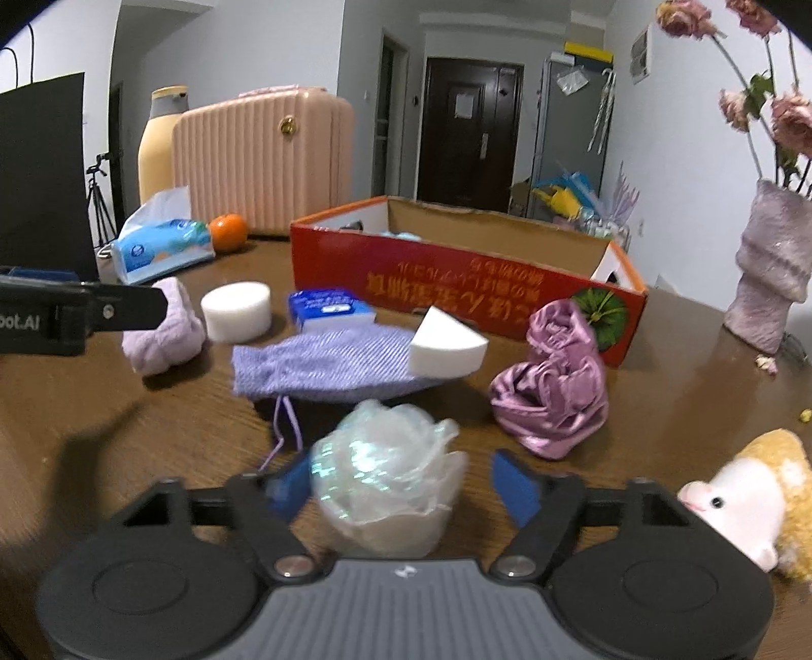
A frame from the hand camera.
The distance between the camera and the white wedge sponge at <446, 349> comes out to 0.192 metres.
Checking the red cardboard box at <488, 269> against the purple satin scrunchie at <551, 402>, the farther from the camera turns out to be the red cardboard box.
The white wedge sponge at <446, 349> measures 0.039 metres across.
